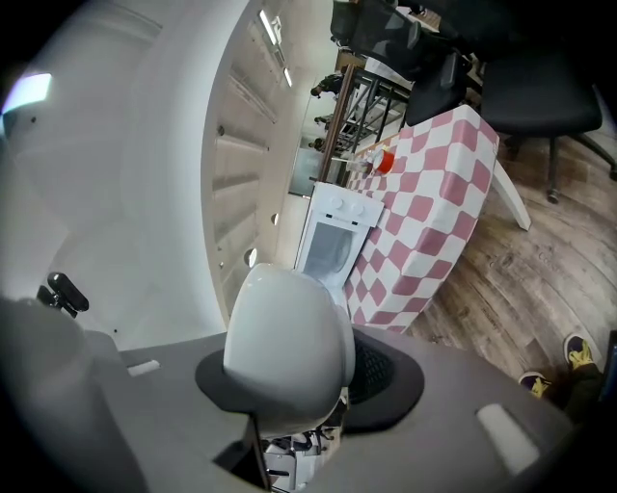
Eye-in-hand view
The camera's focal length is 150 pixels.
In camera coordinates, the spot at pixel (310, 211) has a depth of 21 inches.
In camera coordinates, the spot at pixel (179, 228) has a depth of 57 inches.
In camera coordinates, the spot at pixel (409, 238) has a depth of 14 inches.
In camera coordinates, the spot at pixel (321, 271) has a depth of 30 inches.
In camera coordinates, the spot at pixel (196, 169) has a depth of 44 inches.
